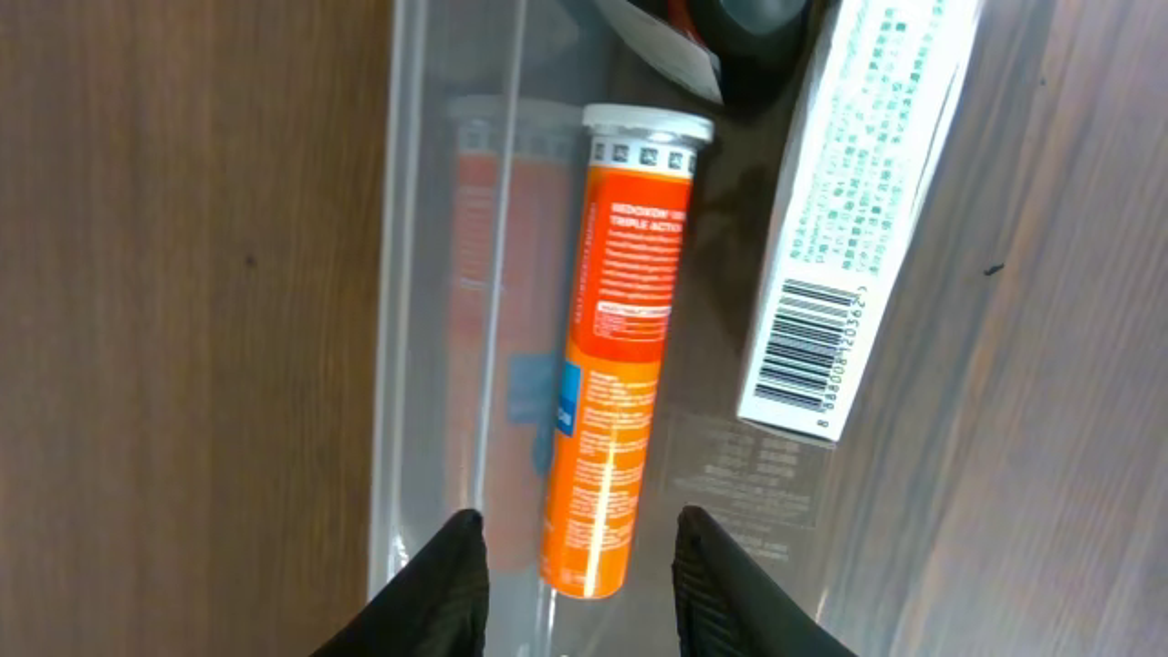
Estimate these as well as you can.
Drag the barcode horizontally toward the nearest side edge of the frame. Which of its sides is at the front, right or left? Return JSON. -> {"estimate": "right"}
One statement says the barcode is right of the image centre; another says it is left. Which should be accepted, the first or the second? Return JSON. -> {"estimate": "the first"}
